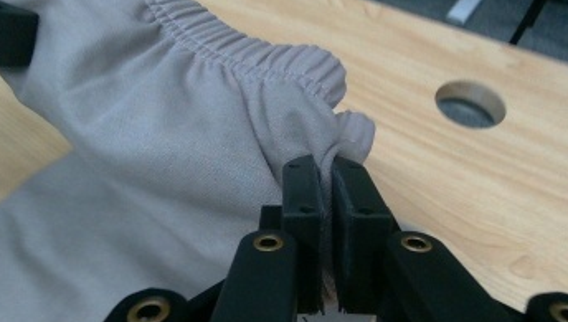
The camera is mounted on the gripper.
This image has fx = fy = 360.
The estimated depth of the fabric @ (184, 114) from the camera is 110mm.
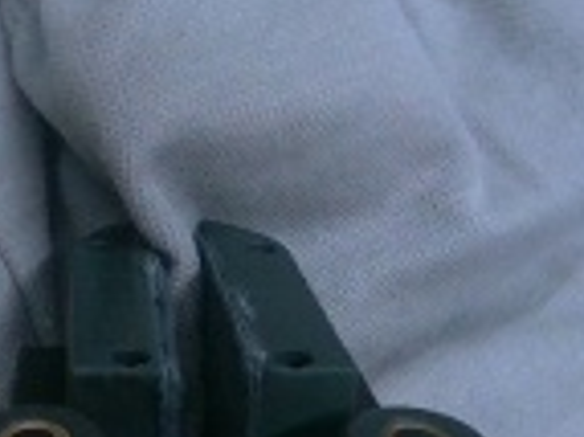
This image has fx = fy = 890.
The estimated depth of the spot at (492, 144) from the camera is 127mm.
